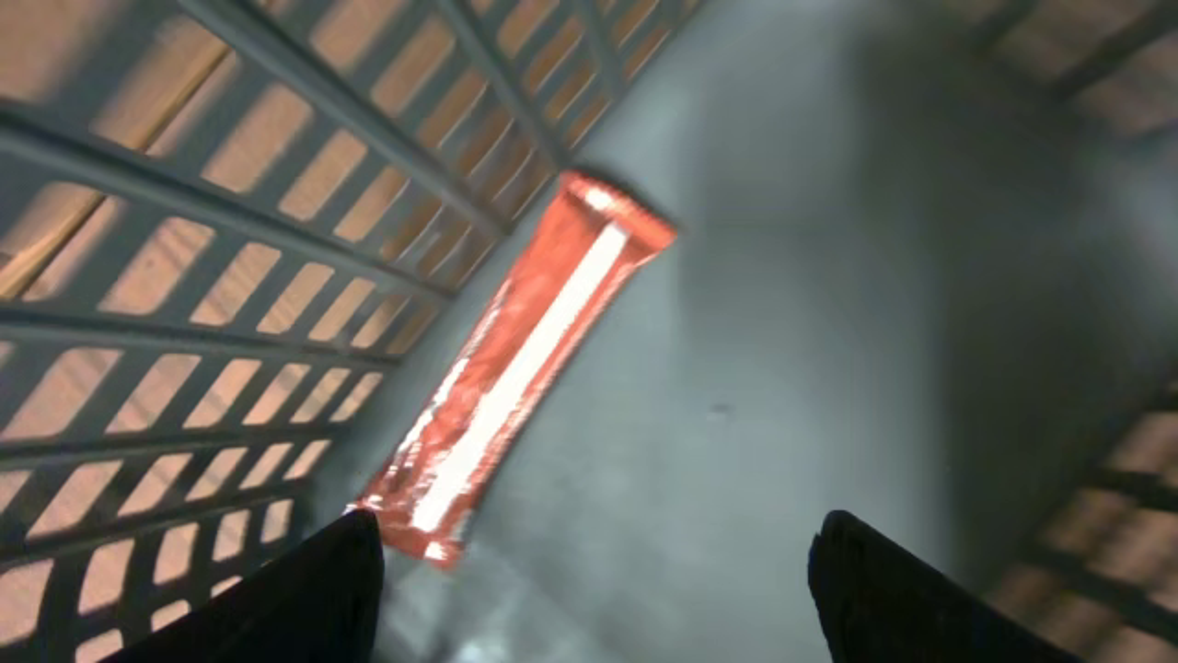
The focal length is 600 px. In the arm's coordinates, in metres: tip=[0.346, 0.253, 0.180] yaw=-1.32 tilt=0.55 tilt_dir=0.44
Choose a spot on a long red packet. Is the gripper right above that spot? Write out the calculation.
Long red packet: pixel (516, 369)
Going straight down, the gripper lands at: (631, 444)
Gap right in the picture ≈ -0.048 m
Gap up in the picture ≈ 0.031 m
Picture right, in the arm's axes = (cos(yaw), sin(yaw)) = (cos(-1.32), sin(-1.32)) = (0.248, -0.969)
Picture up, in the arm's axes = (-sin(yaw), cos(yaw)) = (0.969, 0.248)
Move = gap right × picture right + gap up × picture up = -0.048 × (0.248, -0.969) + 0.031 × (0.969, 0.248) = (0.018, 0.054) m
Target = tip + move = (0.346, 0.253) + (0.018, 0.054) = (0.364, 0.307) m
Length of the move = √(0.018² + 0.054²) = 0.057 m
Lined up (within 0.02 m)? 0.057 ≥ 0.02, so no
